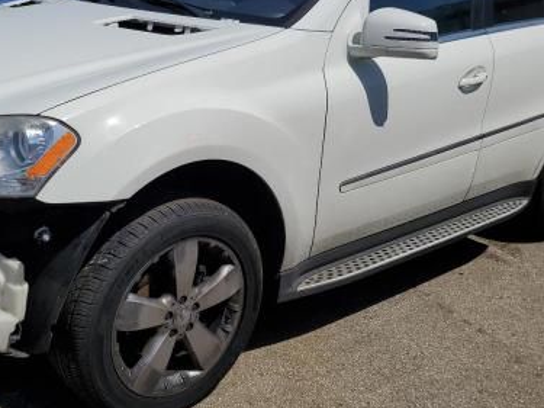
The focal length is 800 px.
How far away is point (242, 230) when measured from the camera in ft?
8.92

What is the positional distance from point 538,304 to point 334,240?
4.54ft

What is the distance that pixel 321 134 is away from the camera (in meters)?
2.88

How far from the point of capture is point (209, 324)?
283 cm

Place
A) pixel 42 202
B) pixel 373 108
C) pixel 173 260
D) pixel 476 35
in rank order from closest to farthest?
pixel 42 202
pixel 173 260
pixel 373 108
pixel 476 35

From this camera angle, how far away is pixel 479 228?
3.90m

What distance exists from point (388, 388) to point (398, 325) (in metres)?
0.54

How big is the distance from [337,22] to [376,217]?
2.63 feet

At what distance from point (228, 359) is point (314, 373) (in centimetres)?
42

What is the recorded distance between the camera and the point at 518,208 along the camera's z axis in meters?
4.24

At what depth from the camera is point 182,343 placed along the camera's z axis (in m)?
2.72

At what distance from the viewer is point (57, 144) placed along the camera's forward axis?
87.4 inches

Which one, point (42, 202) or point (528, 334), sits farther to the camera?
point (528, 334)

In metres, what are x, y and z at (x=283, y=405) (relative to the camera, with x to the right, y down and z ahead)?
(0.04, 0.72, 2.91)

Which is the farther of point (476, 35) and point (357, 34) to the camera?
point (476, 35)

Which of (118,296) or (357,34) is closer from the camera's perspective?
(118,296)

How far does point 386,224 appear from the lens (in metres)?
3.35

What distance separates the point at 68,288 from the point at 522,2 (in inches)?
108

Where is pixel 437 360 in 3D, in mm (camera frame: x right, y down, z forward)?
(669, 636, 3343)

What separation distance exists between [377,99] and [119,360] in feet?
4.48

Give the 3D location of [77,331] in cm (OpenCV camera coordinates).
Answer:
(-58, 38, 236)

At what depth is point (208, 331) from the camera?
109 inches

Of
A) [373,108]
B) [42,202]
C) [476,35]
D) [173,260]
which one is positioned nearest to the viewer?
[42,202]
